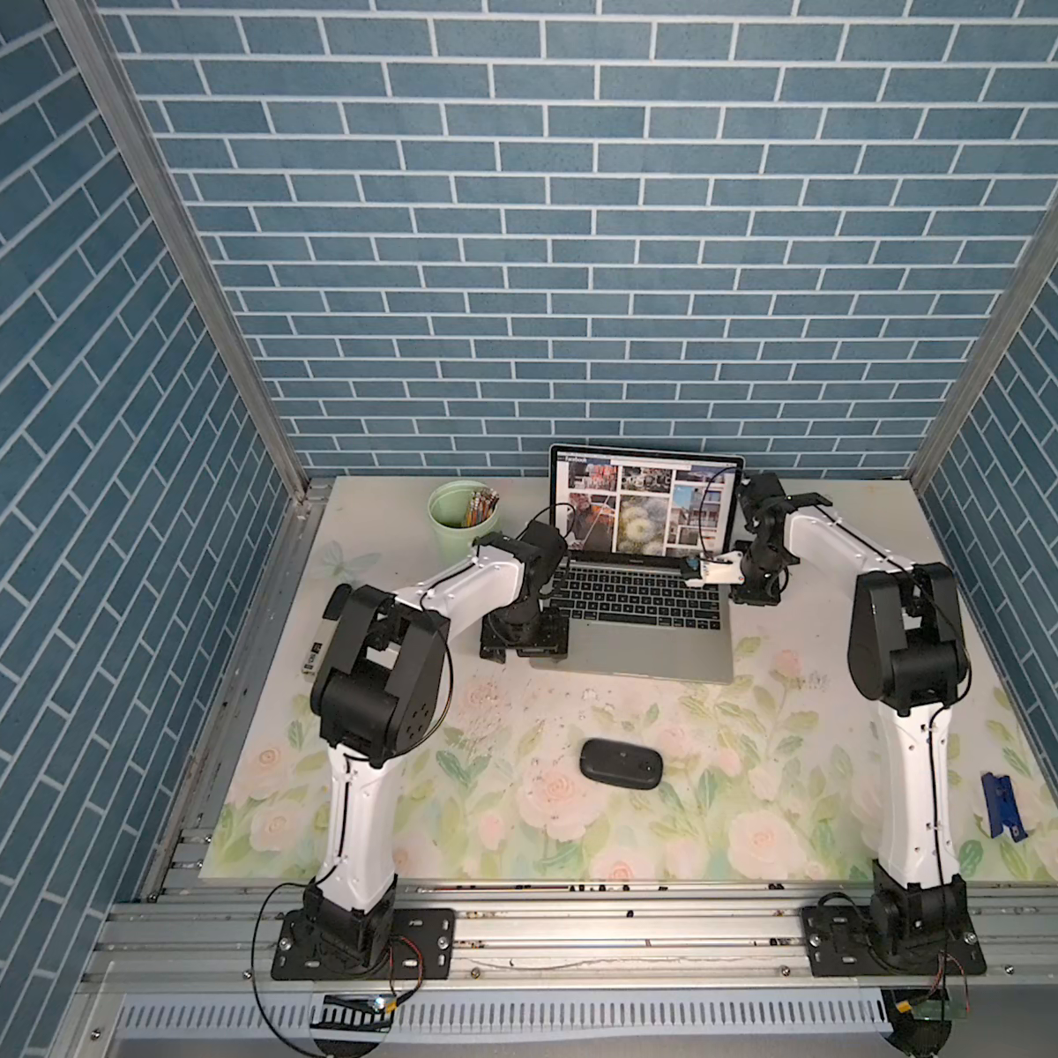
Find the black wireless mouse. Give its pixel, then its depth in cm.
(605, 761), 87.2 cm
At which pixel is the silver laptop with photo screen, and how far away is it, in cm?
(629, 523), 106.4 cm
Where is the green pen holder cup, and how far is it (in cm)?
(459, 512), 104.4 cm
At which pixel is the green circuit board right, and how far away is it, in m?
(924, 1005), 0.725 m
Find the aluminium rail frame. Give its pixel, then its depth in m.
(508, 938), 0.771 m
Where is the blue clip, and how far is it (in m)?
(999, 794), 0.856 m
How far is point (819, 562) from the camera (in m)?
0.737
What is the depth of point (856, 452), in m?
1.225
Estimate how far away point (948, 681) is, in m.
0.626
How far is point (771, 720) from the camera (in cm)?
93.2
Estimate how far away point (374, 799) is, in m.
0.587
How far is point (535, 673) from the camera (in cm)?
97.9
